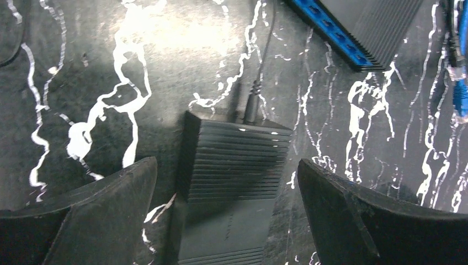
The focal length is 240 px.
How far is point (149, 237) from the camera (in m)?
0.163
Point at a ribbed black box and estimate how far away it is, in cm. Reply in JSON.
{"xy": [233, 152], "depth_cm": 14.2}
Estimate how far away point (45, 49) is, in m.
0.116
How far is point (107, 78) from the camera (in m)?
0.130
